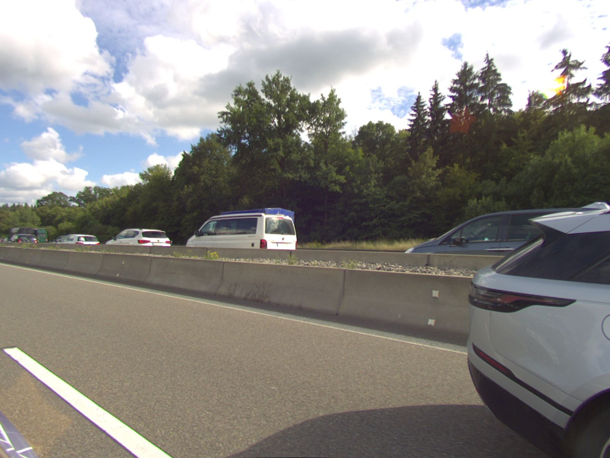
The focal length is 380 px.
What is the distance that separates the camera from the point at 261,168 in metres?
57.4

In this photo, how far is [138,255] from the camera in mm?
12144

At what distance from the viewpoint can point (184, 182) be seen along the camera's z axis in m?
71.3

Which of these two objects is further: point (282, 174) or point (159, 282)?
point (282, 174)

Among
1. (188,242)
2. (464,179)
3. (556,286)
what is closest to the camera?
(556,286)

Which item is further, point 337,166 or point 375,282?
point 337,166

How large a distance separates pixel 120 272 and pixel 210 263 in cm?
478

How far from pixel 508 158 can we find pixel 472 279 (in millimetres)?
54856

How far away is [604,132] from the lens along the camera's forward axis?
144ft

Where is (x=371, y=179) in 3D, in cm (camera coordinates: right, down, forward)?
(860, -622, 4943)

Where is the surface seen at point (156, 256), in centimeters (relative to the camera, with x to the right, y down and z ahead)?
(-503, 89, 1276)

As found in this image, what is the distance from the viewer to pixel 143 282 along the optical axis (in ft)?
36.3

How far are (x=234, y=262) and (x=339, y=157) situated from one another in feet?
151

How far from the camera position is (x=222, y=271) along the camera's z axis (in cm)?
906

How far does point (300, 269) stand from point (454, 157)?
177 ft

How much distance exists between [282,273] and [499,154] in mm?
52572

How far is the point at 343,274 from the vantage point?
681cm

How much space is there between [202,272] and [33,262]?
14.0 m

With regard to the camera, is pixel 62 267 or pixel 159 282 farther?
pixel 62 267

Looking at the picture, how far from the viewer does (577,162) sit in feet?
118

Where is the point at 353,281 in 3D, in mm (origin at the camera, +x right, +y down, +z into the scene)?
(848, 882, 6689)

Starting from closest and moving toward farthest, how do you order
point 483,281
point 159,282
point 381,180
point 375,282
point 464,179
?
point 483,281 → point 375,282 → point 159,282 → point 464,179 → point 381,180

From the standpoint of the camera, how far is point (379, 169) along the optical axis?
165 feet
